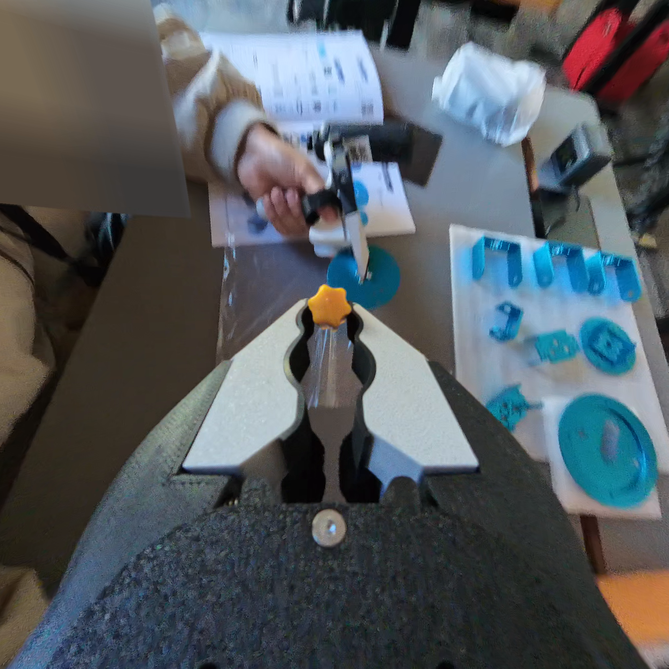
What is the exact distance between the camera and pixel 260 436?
7.0 cm

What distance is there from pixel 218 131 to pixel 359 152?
168 millimetres

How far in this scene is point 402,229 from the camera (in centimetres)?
41.5

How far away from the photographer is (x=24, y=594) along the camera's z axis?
0.236 m

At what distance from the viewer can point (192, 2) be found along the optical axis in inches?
64.09

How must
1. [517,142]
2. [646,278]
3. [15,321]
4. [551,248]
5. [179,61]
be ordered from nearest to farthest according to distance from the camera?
[15,321]
[179,61]
[551,248]
[517,142]
[646,278]

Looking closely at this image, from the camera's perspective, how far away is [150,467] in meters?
0.063

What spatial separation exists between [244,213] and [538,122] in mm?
586

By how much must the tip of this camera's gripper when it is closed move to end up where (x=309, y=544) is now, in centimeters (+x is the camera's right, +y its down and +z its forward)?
(-0.3, 5.1, -10.5)

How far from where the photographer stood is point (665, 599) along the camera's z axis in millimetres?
258

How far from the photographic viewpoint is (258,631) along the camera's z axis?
0.039 meters

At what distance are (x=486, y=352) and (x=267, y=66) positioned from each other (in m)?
0.568

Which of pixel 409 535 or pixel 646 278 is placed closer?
pixel 409 535

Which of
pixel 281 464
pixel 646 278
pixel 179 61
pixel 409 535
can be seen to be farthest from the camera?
pixel 646 278

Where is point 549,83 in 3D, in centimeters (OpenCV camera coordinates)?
(146.0, -170.4, 190.8)

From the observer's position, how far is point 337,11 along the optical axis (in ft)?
3.523

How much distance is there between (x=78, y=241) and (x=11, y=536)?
32.3 cm

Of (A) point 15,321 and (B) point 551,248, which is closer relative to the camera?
(A) point 15,321

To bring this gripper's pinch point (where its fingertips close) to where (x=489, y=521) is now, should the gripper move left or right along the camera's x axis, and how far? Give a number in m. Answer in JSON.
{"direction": "right", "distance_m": 0.031}

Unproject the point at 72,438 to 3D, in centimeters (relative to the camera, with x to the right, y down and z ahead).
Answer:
(-25.9, 10.3, 27.8)

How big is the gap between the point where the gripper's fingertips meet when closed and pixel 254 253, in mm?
260

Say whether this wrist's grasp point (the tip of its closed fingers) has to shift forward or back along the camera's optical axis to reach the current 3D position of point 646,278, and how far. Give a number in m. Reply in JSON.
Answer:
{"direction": "forward", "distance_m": 1.270}

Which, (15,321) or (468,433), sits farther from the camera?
(15,321)

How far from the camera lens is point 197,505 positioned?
2.22 inches

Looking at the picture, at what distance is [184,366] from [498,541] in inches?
13.02

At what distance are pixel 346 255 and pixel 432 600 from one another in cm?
30.6

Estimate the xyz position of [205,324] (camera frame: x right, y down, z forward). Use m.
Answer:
(-0.153, -0.012, 0.333)
